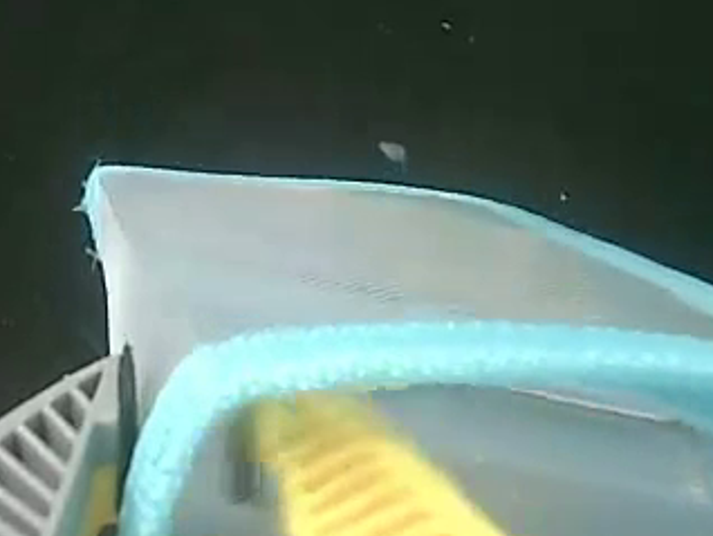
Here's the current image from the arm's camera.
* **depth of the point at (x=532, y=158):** 33.8 centimeters
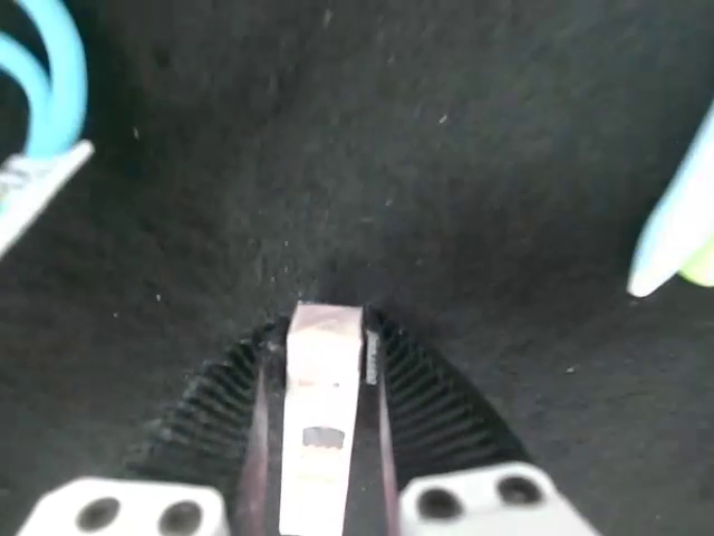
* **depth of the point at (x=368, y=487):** 17.3 centimeters
